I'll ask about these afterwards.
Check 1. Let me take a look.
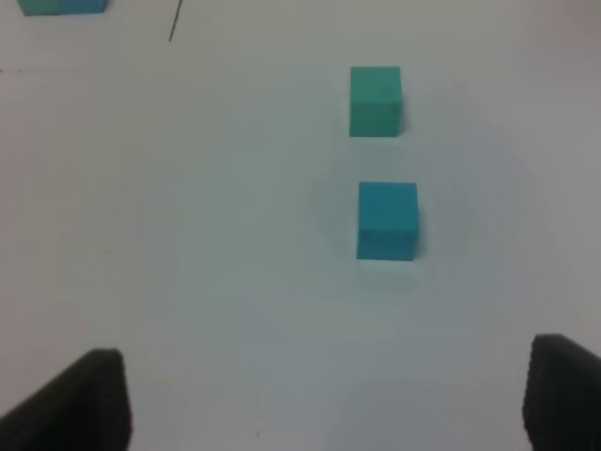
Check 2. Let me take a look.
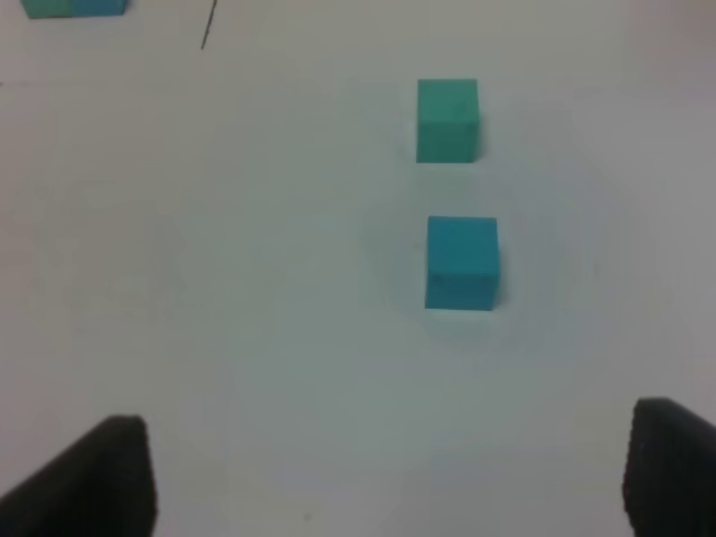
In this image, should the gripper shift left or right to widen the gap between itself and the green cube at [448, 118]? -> left
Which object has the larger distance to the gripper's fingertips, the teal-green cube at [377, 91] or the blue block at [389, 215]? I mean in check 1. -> the teal-green cube
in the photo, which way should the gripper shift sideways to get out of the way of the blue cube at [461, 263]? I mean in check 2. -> left
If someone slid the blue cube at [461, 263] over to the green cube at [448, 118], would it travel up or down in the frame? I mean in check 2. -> up
